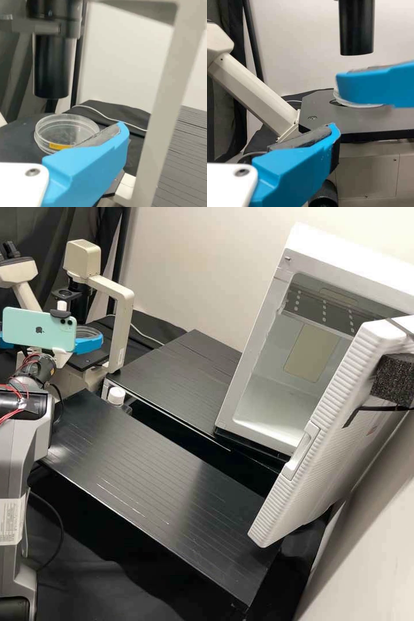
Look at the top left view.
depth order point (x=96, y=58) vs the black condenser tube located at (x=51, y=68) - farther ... point (x=96, y=58)
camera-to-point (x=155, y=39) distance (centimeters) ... 78.7
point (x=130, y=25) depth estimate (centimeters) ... 81.1
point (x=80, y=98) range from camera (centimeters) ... 98.9
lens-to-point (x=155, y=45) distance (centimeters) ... 79.3
